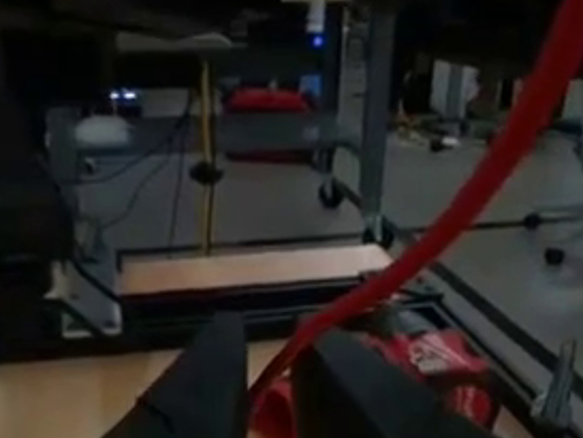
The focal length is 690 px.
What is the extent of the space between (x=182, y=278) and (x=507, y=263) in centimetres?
220.9

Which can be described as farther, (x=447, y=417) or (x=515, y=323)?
(x=515, y=323)

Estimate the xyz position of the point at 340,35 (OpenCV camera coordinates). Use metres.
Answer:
(0.195, -0.776, 2.992)

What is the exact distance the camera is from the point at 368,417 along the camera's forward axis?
0.235 feet

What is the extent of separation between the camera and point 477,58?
14.8 centimetres

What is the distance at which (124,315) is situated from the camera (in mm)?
597

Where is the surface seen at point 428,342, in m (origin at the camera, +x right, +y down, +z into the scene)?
(0.095, 0.088, 0.510)

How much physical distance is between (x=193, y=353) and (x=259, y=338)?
0.527 metres

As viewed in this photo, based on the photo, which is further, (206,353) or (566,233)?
(566,233)

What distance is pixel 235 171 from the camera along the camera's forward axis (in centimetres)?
350.6

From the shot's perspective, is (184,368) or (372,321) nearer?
(184,368)

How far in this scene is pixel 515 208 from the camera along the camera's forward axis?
327.1 centimetres

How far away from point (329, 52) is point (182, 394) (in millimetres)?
3048

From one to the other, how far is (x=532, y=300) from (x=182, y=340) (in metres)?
2.063

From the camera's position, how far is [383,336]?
0.550 metres

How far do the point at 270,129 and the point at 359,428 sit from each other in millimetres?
3092

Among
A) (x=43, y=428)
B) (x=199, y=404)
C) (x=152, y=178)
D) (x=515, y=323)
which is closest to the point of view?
(x=199, y=404)

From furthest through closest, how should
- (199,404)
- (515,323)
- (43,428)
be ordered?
(515,323) > (43,428) > (199,404)

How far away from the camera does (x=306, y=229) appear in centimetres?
284.4

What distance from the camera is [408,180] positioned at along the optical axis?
358.4 cm

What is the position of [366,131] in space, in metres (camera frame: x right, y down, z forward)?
(0.269, -0.330, 2.681)

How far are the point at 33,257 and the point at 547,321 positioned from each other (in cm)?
208.1

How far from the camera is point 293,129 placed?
122.98 inches
